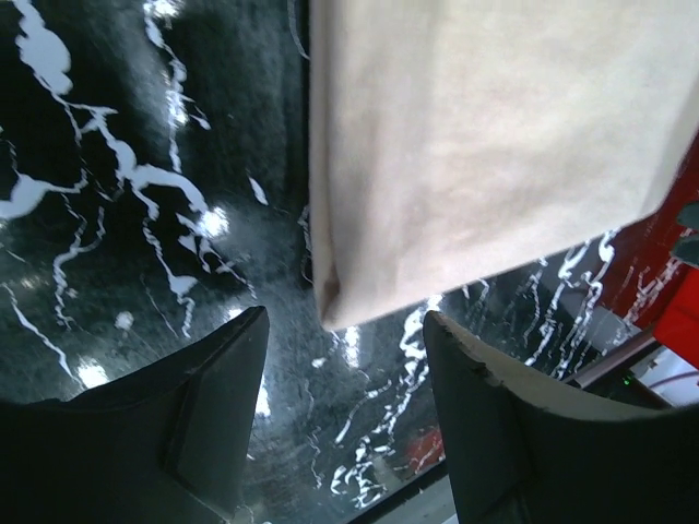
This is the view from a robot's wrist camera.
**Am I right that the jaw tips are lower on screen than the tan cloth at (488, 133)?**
Yes.

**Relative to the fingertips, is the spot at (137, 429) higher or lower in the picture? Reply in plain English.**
In the picture, the spot at (137, 429) appears lower than the fingertips.

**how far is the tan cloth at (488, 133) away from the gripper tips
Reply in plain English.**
Distance from the claw tips to the tan cloth at (488, 133) is estimated at 0.085 metres.

